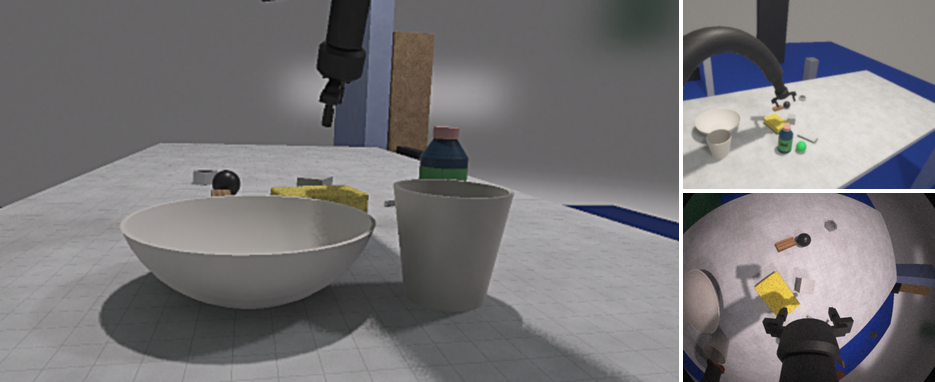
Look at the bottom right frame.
- how far do my fingers have to go to hit the nut located at [832, 224], each way
Report lengths in cm.
= 8.9 right, then 21.2 up, then 20.7 forward
- how far do my fingers have to go to hit the bowl located at [708, 302], each way
Report lengths in cm.
= 28.4 left, then 0.9 down, then 1.0 forward
